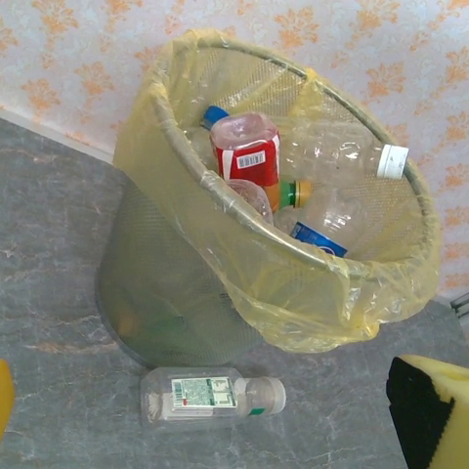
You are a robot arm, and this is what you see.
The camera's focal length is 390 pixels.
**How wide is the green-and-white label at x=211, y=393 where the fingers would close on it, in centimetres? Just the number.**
2.7

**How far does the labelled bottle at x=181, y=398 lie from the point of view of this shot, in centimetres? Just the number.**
37.0

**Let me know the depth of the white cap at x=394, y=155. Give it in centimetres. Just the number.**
35.9

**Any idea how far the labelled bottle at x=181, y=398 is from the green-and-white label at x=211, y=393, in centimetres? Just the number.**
3.5

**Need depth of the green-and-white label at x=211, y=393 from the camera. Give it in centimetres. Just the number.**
38.7

